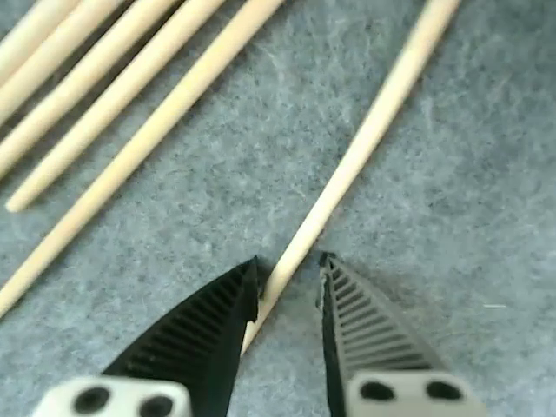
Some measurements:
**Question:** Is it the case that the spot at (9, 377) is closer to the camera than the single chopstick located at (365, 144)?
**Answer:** nope

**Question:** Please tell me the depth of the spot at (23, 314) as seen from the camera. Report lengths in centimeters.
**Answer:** approximately 13.2 cm

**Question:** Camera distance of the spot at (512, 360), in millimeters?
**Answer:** approximately 133 mm

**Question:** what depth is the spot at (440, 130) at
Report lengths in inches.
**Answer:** approximately 3.9 in

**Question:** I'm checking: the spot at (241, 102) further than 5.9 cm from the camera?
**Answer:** yep

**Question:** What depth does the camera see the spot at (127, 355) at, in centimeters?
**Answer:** approximately 8.7 cm

